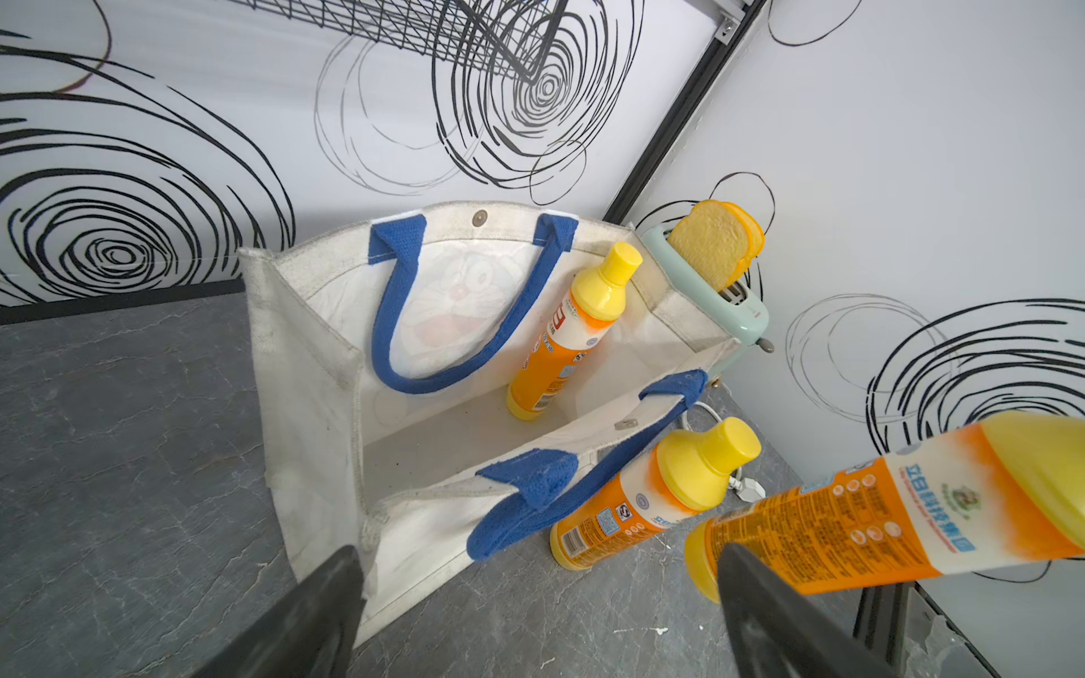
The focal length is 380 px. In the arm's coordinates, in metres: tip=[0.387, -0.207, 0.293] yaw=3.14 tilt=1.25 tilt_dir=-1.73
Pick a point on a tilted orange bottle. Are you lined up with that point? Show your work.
Tilted orange bottle: at (869, 523)
Going straight down, the gripper lands at: (378, 665)
Gap right in the picture: about 0.191 m
Gap up in the picture: about 0.038 m
Picture right, in the arm's axes = (cos(yaw), sin(yaw)) = (cos(3.14), sin(3.14)) = (-1.000, 0.002)
Picture up, in the arm's axes = (-sin(yaw), cos(yaw)) = (-0.002, -1.000)
Move = gap right * picture right + gap up * picture up = 0.191 * (-1.000, 0.002) + 0.038 * (-0.002, -1.000) = (-0.191, -0.038) m
Goal = tip + move = (0.387, -0.207) + (-0.191, -0.038) = (0.196, -0.245) m
Length of the move = sqrt((-0.191)^2 + (-0.038)^2) = 0.195 m
Lined up (within 0.02 m)? 0.195 >= 0.02, so no
